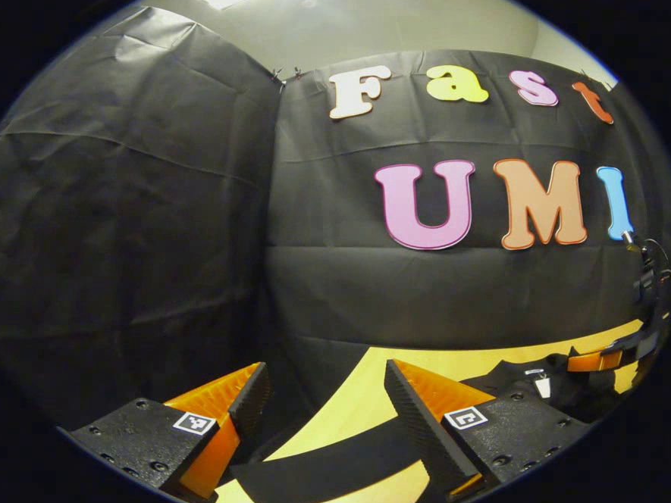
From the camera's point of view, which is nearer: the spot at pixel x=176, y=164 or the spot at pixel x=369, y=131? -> spot at pixel x=176, y=164
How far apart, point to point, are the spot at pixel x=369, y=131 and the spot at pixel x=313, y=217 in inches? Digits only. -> 16.6
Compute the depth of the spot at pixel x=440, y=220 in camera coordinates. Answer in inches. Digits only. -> 26.7
